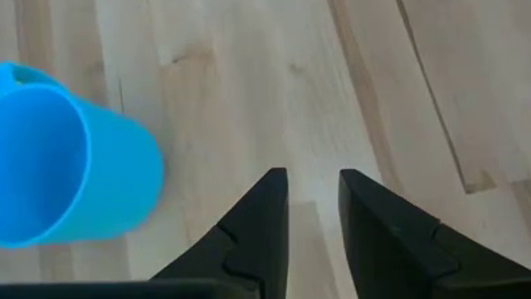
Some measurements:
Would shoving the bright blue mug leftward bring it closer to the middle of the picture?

no

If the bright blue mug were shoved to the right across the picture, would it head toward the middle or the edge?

the middle

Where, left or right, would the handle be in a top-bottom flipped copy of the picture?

left

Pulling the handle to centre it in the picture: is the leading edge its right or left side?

right

